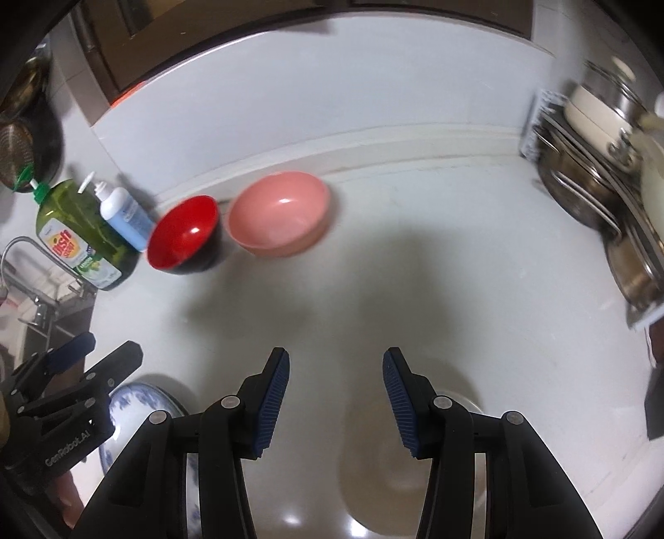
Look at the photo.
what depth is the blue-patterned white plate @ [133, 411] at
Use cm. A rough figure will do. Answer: 22 centimetres
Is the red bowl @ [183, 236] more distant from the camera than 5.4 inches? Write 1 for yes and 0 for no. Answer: 1
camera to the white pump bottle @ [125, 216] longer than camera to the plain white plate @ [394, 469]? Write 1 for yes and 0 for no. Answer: 1
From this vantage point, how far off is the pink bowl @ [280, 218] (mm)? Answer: 316 millimetres
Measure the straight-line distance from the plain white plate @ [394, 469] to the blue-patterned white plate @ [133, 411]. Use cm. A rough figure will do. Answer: 32 centimetres
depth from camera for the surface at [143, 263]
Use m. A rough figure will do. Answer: 0.35 metres
